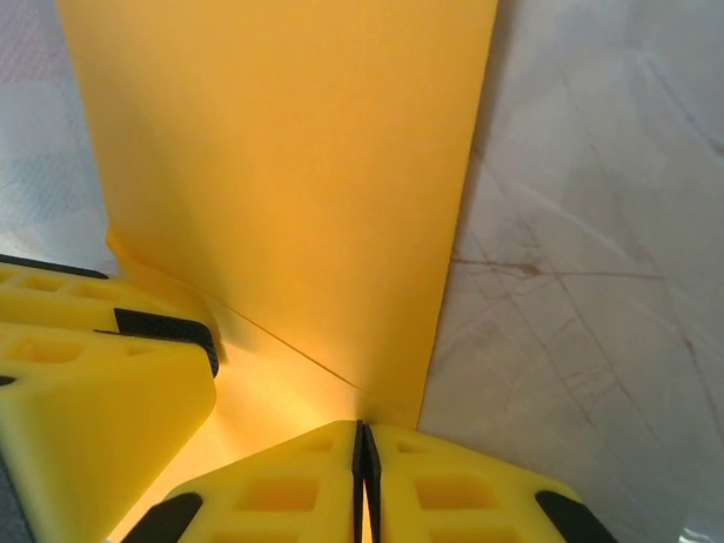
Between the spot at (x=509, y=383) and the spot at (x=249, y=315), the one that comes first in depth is the spot at (x=509, y=383).
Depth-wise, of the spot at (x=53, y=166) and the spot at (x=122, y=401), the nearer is the spot at (x=122, y=401).
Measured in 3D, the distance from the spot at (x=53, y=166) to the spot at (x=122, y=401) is 3in.
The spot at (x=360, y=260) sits 3in from the camera.
